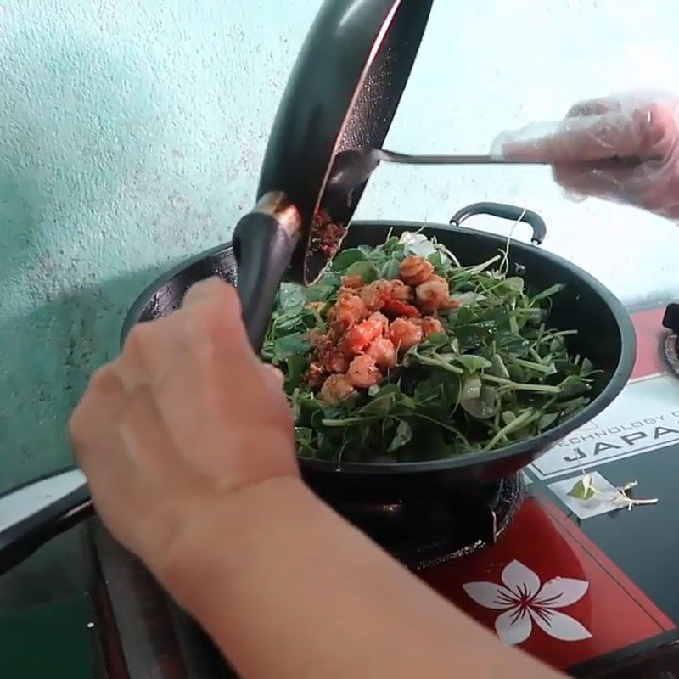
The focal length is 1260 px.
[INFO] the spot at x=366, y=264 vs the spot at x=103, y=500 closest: The spot at x=103, y=500
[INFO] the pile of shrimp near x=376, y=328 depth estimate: 86.3cm
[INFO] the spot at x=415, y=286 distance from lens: 91.7cm
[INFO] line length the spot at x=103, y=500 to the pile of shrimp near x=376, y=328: 28.5cm
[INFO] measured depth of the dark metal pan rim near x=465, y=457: 72.2cm
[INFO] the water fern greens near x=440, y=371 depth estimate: 84.7cm
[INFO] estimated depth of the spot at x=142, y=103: 90.6cm
